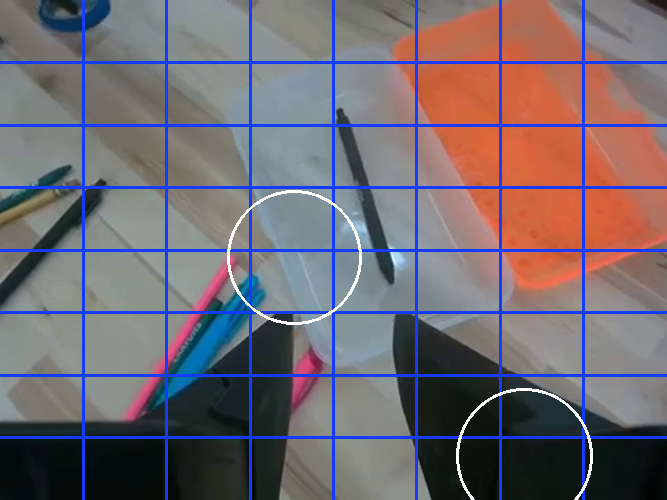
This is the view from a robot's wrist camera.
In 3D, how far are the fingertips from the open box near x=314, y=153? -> 26.3 cm
